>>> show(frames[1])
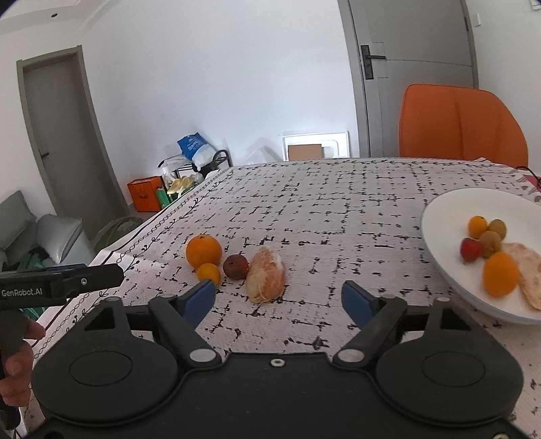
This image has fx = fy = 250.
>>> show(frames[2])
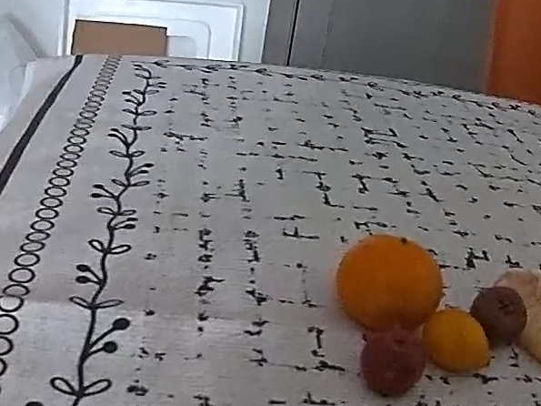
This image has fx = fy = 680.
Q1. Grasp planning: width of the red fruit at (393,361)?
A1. Somewhere near 24 mm.

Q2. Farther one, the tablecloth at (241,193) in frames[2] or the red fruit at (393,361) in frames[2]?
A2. It's the tablecloth.

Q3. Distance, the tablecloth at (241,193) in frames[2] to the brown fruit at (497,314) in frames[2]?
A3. ~151 mm

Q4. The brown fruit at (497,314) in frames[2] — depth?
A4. The depth is 274 mm.

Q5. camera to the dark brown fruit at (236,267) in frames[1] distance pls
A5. Roughly 245 mm from the viewpoint.

